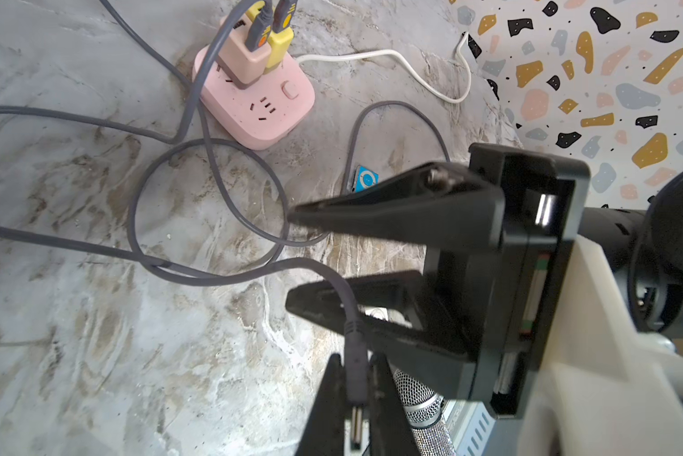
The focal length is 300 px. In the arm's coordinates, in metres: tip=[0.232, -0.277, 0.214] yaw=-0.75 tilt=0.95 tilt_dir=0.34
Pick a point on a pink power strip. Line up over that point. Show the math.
Pink power strip: at (258, 113)
Where the gripper would land: (224, 332)
Offset right in the picture: about 0.000 m
Offset up in the picture: about 0.182 m
Picture right, in the arm's axes = (cos(yaw), sin(yaw)) = (cos(-0.75), sin(-0.75)) = (0.732, -0.682)
Picture up, in the arm's axes = (-sin(yaw), cos(yaw)) = (0.682, 0.732)
Move = offset right * picture right + offset up * picture up = 0.000 * (0.732, -0.682) + 0.182 * (0.682, 0.732) = (0.124, 0.133) m
Goal = tip + move = (0.232, -0.277) + (0.124, 0.133) = (0.356, -0.144) m
Length of the move = sqrt(0.124^2 + 0.133^2) = 0.182 m
Lined up before the move (within 0.02 m)? 0.182 >= 0.02, so no
